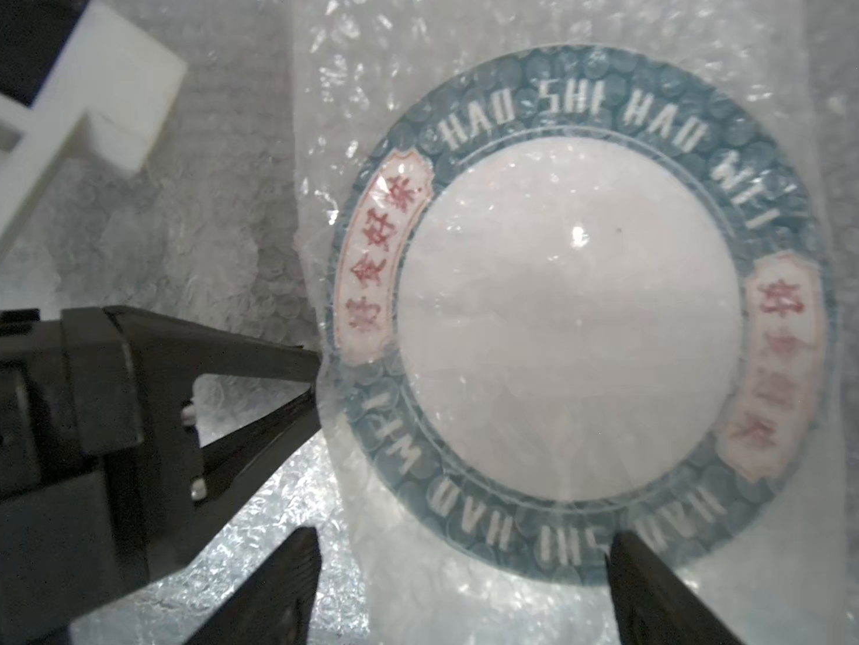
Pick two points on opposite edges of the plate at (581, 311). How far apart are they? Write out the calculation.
True span ≈ 20.3 cm
Edge pixels: (328, 280), (830, 348)
Span in pixels = √((830 − 328)² + (348 − 280)²) = 507 px
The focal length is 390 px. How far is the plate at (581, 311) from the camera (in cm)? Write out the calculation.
Depth = focal length × true span ÷ span in pixels = 390 × 20.3 ÷ 507 = 15.6 cm
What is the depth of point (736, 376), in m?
0.154
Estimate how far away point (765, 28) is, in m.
0.155
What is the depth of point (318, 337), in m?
0.172
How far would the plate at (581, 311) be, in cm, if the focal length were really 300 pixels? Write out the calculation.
Depth = focal length × true span ÷ span in pixels = 300 × 20.3 ÷ 507 = 12.0 cm
